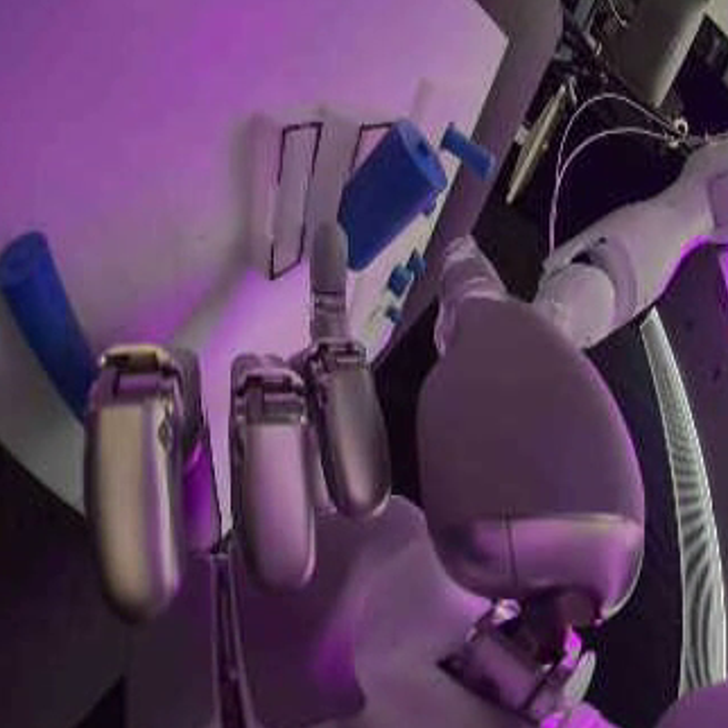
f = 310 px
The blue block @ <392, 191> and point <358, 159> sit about 0.020 meters from each other.
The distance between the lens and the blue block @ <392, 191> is 0.117 meters.
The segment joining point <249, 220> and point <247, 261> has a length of 0.016 meters.
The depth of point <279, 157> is 0.088 meters.
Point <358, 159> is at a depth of 0.119 meters.
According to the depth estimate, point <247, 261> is 0.121 meters from the camera.
